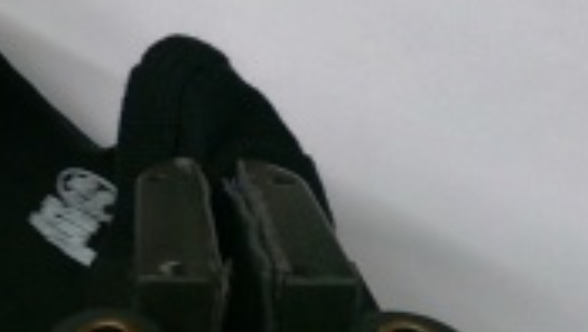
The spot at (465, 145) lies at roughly 22.9 centimetres from the camera.
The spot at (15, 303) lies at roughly 19.2 centimetres from the camera.
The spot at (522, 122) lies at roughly 23.4 centimetres from the camera.
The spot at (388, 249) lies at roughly 20.8 centimetres from the camera.
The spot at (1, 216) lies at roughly 20.9 centimetres from the camera.
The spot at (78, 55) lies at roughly 25.3 centimetres from the camera.
